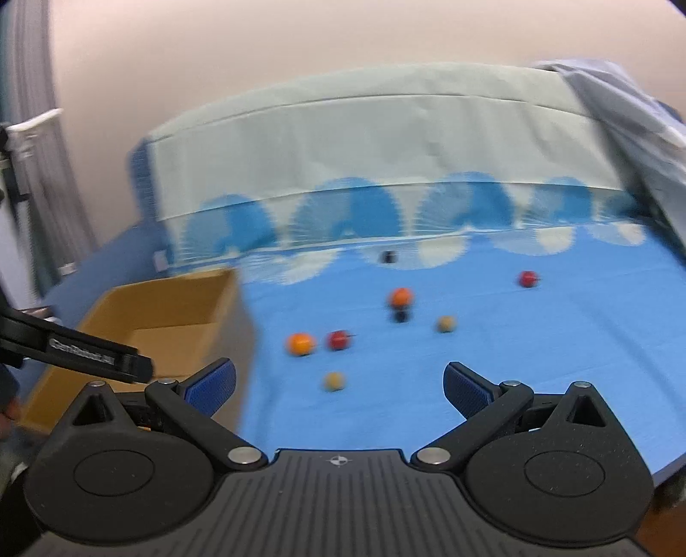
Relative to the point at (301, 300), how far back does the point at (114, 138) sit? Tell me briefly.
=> 18.4 cm behind.
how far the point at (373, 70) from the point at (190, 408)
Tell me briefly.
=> About 78.2 cm apart.
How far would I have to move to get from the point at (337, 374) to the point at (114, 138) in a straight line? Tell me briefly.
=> Looks like 105.3 cm.
